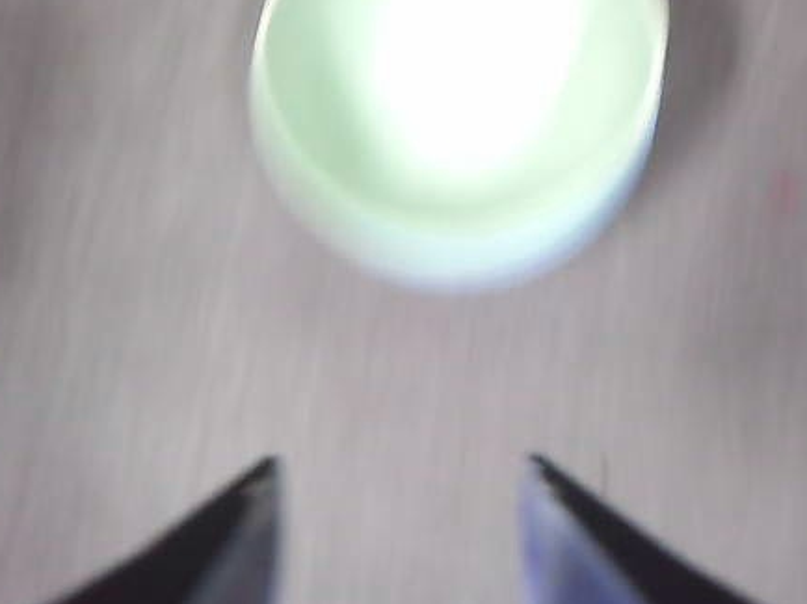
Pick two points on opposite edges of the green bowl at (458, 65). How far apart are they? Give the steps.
Physical size ≈ 13.5 cm
Edges: (251, 79), (661, 79)
Size in pixels = 661 − 251 = 410 px
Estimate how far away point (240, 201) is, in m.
0.385
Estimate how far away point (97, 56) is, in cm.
42.2
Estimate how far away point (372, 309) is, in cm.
35.9
